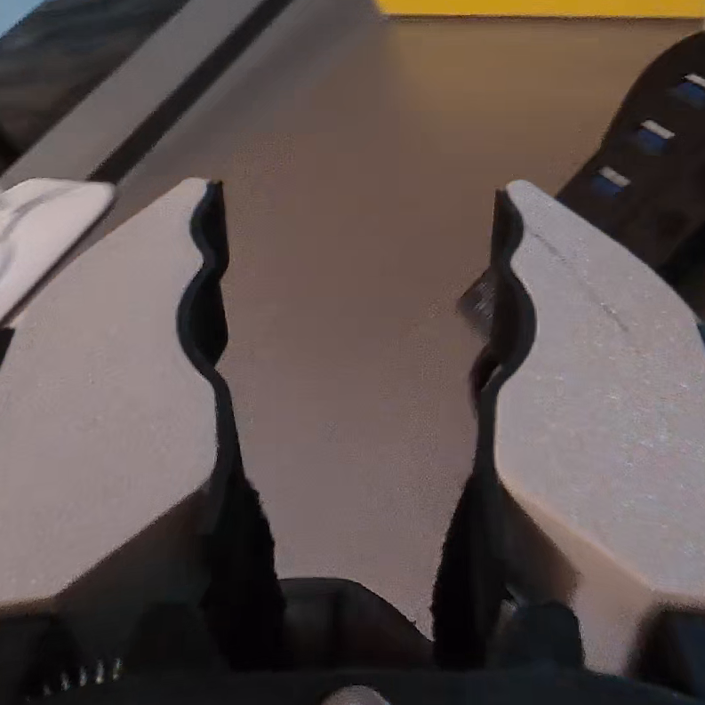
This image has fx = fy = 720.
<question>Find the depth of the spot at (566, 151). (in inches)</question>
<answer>12.7 inches</answer>
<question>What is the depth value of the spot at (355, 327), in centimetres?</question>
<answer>31.6 centimetres</answer>
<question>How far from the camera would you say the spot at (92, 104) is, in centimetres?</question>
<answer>65.0 centimetres</answer>
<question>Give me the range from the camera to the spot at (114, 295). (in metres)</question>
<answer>0.097 metres</answer>
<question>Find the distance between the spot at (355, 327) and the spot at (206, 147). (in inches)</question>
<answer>9.6 inches</answer>
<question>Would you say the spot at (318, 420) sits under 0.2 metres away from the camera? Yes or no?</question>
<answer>no</answer>
